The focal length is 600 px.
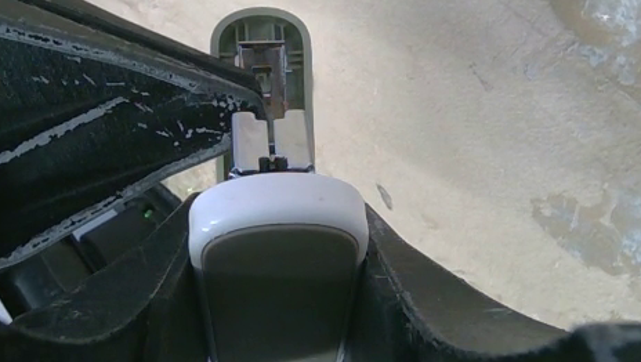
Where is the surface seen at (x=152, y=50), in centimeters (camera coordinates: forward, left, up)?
(13.6, 3.9, 3.0)

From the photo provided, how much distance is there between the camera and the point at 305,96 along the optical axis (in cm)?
16.9

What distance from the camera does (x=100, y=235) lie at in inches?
18.64

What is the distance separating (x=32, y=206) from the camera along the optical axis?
140 millimetres

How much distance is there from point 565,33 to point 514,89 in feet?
0.096

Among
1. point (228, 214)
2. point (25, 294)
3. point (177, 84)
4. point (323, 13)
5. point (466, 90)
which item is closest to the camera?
point (228, 214)

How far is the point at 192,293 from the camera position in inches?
4.06

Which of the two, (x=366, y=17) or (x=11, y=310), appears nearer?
(x=366, y=17)

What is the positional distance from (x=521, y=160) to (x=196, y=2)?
20.1cm

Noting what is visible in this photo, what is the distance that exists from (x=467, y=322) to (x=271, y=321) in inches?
2.13

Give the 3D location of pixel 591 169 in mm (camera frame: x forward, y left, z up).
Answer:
(213, -94, 4)

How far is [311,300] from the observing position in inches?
4.56

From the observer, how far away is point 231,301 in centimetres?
11.4

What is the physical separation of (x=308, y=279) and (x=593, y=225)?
0.495ft

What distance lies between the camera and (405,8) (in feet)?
0.765

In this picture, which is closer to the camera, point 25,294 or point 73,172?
point 73,172

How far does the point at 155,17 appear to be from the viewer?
373 millimetres

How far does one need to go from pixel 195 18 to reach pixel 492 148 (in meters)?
0.192

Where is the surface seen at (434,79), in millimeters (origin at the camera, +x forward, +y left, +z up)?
(241, -45, 41)

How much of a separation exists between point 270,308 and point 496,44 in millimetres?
141

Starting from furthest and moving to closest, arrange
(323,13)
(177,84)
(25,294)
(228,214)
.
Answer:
(25,294)
(323,13)
(177,84)
(228,214)

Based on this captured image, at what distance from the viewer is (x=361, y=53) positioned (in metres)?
0.262

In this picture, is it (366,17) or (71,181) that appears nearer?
(71,181)
